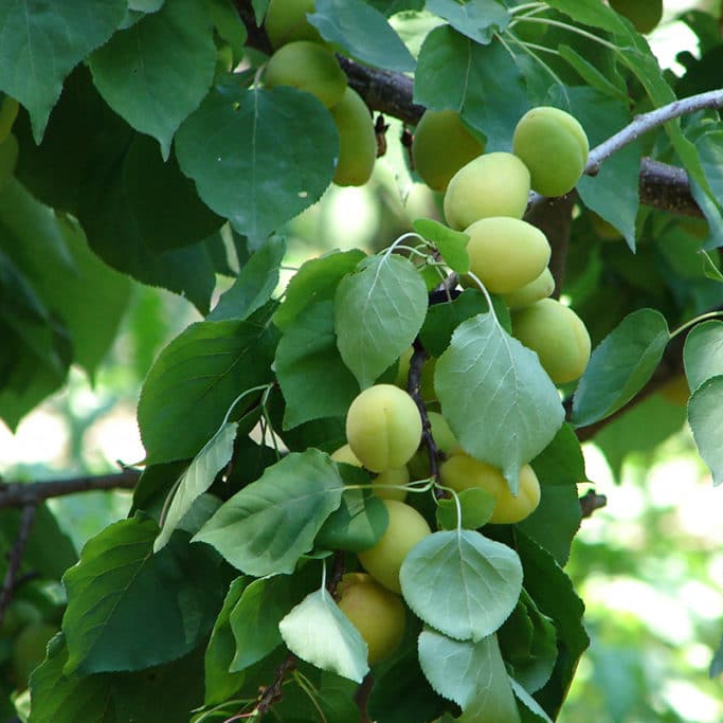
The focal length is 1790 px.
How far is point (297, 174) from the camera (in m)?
0.72
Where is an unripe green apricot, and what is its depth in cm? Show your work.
Pixel: (355, 140)
Edge pixels: (349, 88), (357, 184)
Apparent size = sqrt((357 - 349)^2 + (184 - 88)^2) = 96 px
Actual size ≈ 4.2 cm
Distance = focal length * actual size / apparent size = 1790 * 4.2 / 96 = 78.3 cm
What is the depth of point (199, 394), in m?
0.63
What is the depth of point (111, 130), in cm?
82.3
